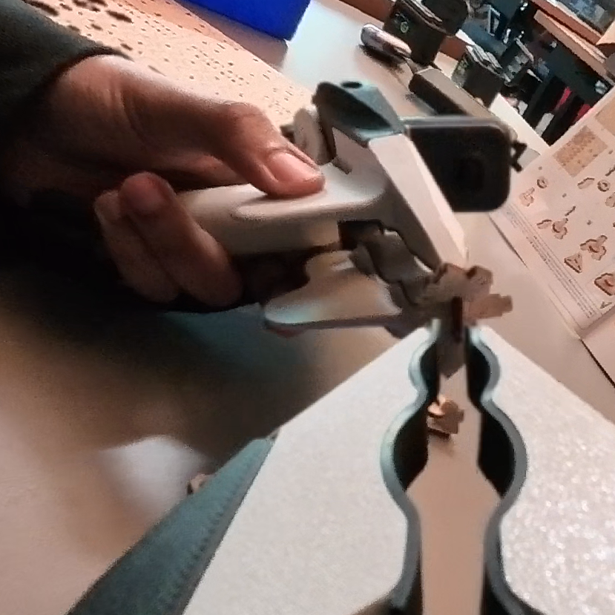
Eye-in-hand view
Pick the farther one: the spot at pixel (550,133) or the spot at pixel (599,461).
Answer: spot at pixel (550,133)
Please tell me the depth of the punched wooden sheet located at (176,39) as seen from the camera. Report lengths in mm. Just the number.
Answer: 506
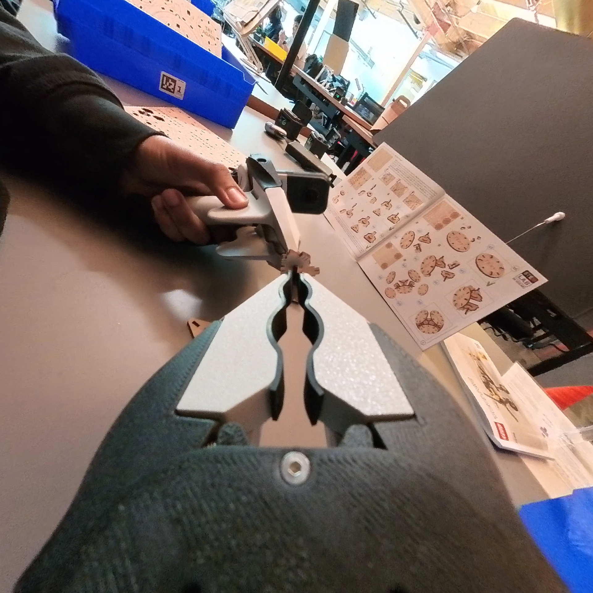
Pick the farther one: the grey table located at (80,304) or the spot at pixel (544,468).
Answer: spot at pixel (544,468)
Please tell me the depth of the spot at pixel (449,37) as seen from the camera. Report lengths in mm. Just the number.
Answer: 4854
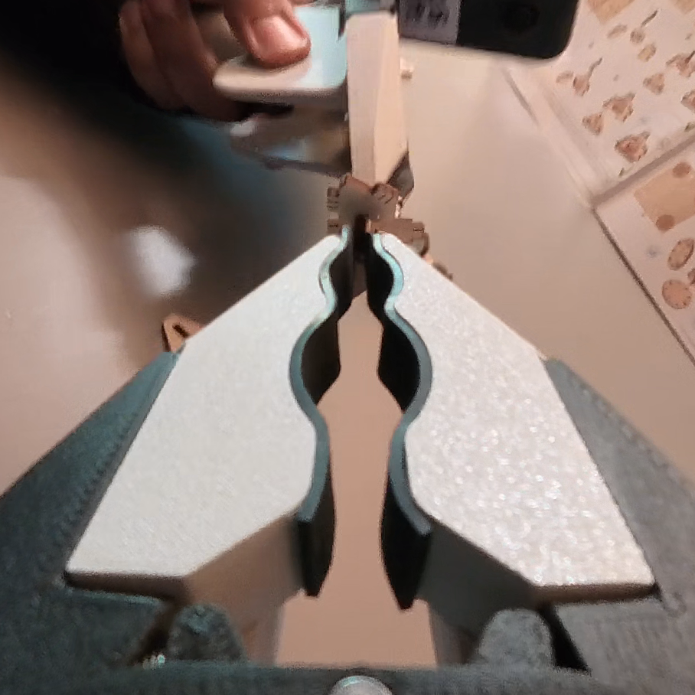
Pick the farther one: the spot at pixel (470,481) or the wooden assembly located at (372,203).
Answer: wooden assembly located at (372,203)
Please tell me the depth of the spot at pixel (45,127) as seen from the camera. Report lengths in mm. Just the number.
Answer: 231
